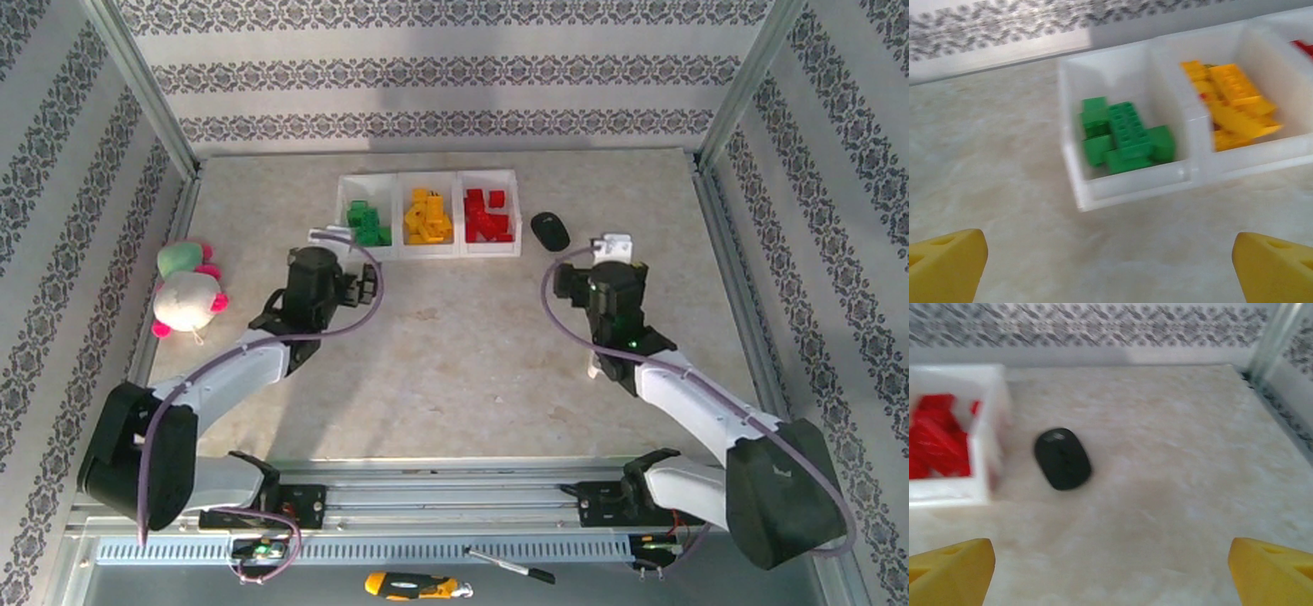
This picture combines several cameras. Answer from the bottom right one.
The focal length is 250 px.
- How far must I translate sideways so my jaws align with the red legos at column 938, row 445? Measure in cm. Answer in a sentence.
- The side-to-side move that centers the gripper on the red legos at column 938, row 445 is 19.2 cm left.
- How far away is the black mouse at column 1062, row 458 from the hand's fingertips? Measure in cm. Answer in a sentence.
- The distance separating the black mouse at column 1062, row 458 from the fingertips is 20.8 cm.
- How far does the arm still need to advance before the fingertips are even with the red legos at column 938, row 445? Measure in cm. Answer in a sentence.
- The approach depth from the fingertips to the red legos at column 938, row 445 is about 18.3 cm.
